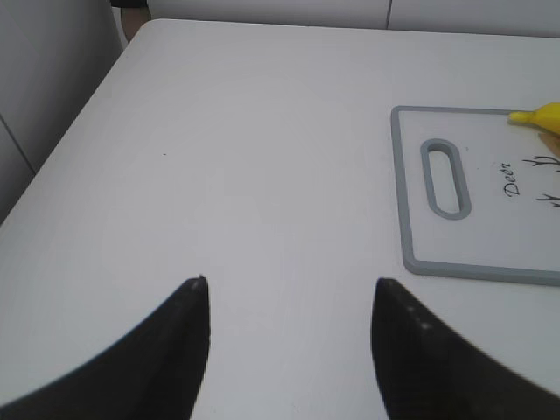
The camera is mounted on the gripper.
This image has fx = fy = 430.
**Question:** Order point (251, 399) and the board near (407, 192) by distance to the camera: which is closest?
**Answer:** Point (251, 399)

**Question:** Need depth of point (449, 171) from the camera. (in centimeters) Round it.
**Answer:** Roughly 46 centimeters

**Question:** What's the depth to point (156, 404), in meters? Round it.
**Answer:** Roughly 0.08 meters

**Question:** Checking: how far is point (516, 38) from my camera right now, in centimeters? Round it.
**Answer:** Roughly 62 centimeters

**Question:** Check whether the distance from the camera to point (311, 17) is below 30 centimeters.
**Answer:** No

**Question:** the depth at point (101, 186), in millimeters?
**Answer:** Roughly 464 millimeters

